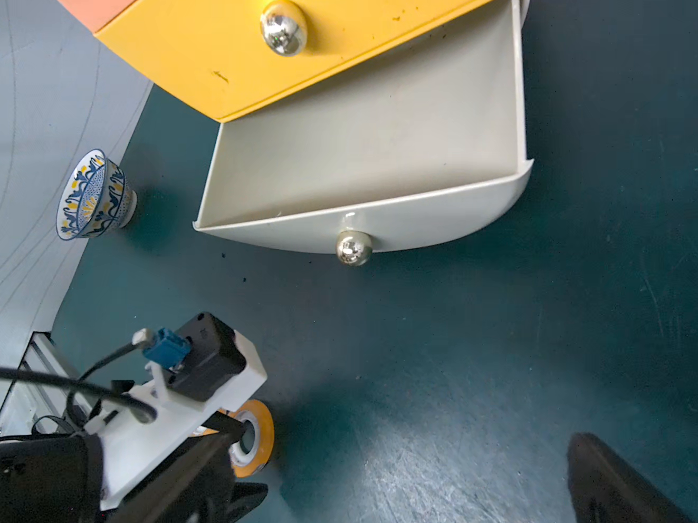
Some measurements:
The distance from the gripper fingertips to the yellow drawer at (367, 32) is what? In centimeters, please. 19.0 centimeters
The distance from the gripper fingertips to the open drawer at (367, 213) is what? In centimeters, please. 12.2 centimeters
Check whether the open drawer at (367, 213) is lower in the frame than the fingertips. no
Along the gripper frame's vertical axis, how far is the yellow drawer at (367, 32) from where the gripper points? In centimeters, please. 10.5 centimeters up
